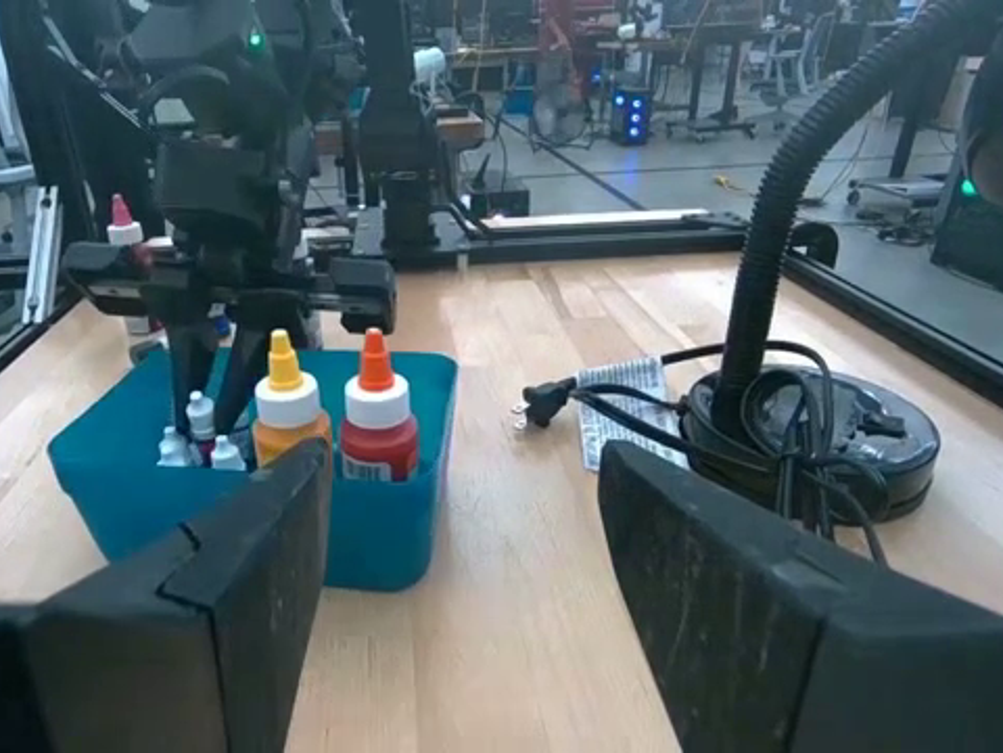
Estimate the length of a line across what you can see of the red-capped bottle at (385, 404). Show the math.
Real size ≈ 2.5 cm
Opposite edges: (345, 404), (408, 404)
Size in pixels = 408 - 345 = 63 px
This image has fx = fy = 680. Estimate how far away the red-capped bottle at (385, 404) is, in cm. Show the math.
Depth = focal length * real size / size in pixels = 680 * 2.5 / 63 = 27.0 cm
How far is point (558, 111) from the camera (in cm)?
395.9
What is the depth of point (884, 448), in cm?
33.8
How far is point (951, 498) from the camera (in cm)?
35.3
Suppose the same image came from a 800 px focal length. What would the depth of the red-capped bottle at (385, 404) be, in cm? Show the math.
Depth = focal length * real size / size in pixels = 800 * 2.5 / 63 = 31.7 cm
